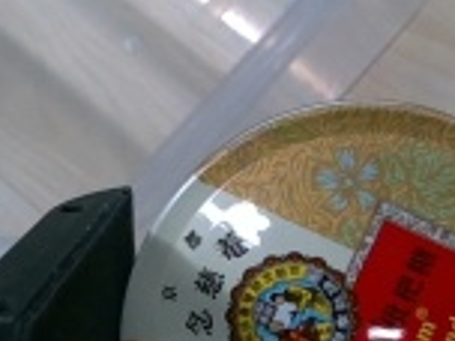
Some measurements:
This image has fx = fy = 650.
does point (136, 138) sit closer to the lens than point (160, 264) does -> No
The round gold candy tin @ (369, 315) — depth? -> Approx. 7.5 centimetres
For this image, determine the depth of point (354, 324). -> Approx. 7.5 centimetres
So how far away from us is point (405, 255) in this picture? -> Approx. 7.4 centimetres
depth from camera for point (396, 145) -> Approx. 7.5 centimetres
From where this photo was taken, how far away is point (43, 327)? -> Approx. 6.5 centimetres
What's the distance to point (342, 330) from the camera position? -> Approx. 7.5 centimetres
